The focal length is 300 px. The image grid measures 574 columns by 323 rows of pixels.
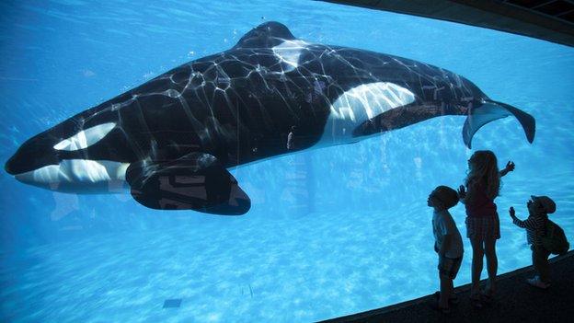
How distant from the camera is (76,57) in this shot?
57.7ft

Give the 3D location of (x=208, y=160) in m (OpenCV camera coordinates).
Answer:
(-1.06, -0.01, 4.08)

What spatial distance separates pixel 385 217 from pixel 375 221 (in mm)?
1038

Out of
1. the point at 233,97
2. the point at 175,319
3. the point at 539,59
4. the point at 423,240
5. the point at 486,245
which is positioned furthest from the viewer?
the point at 539,59

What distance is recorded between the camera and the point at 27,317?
898 centimetres

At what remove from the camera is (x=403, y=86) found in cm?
576

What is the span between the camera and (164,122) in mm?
4355

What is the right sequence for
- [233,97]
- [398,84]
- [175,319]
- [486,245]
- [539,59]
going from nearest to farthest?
1. [486,245]
2. [233,97]
3. [398,84]
4. [175,319]
5. [539,59]

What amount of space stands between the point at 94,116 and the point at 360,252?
9.97 meters

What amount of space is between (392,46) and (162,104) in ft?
105

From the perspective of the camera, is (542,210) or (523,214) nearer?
(542,210)

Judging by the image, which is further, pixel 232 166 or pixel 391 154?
pixel 391 154

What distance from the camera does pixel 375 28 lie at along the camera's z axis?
80.0ft

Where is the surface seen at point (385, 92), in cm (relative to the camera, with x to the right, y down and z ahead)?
(185, -129, 568)

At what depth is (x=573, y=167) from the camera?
22688mm

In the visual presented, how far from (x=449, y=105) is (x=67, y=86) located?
751 inches

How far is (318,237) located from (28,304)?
11375mm

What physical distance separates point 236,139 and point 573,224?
1287cm

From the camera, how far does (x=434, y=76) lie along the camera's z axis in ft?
20.0

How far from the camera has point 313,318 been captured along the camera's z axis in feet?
22.5

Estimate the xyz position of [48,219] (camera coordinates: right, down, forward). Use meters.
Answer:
(-17.74, 4.31, 22.56)

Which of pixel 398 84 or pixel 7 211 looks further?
pixel 7 211

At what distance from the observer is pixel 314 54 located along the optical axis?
5.63 metres
